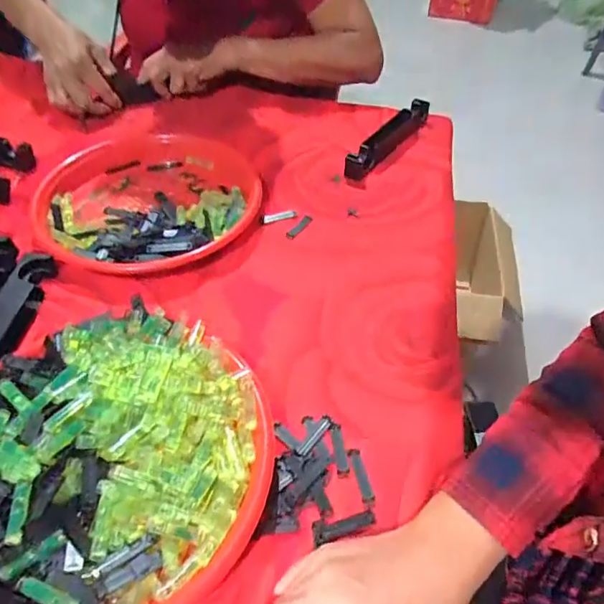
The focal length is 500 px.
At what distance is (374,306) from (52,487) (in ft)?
1.058

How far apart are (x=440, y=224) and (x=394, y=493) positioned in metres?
0.347

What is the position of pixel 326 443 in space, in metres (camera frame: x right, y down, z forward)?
(0.019, 0.114, 0.406)

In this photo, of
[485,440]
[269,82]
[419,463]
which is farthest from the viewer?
[269,82]

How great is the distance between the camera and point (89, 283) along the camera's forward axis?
0.512 m

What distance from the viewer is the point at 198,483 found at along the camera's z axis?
35.4 centimetres

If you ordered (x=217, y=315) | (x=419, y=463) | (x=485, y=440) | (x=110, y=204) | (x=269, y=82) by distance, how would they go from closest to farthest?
(x=485, y=440) < (x=419, y=463) < (x=217, y=315) < (x=110, y=204) < (x=269, y=82)

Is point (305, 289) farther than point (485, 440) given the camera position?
Yes

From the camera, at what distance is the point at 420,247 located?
1.888 feet

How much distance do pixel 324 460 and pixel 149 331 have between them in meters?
0.183

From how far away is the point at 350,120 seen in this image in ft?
2.441

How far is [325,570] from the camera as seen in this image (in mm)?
306

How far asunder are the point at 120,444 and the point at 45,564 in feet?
0.278

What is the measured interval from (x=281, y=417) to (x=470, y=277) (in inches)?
37.68

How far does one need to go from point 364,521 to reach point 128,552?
0.163 meters

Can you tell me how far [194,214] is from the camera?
557 mm

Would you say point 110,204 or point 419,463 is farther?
point 110,204

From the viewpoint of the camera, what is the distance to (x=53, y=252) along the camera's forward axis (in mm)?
515

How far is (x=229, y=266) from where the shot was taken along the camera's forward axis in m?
0.540

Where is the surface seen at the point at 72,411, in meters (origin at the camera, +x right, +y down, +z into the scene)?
(-0.172, 0.082, 0.377)

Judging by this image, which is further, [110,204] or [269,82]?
[269,82]

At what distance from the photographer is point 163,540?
13.13 inches

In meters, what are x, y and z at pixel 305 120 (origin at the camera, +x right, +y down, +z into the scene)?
(0.006, -0.276, 0.762)
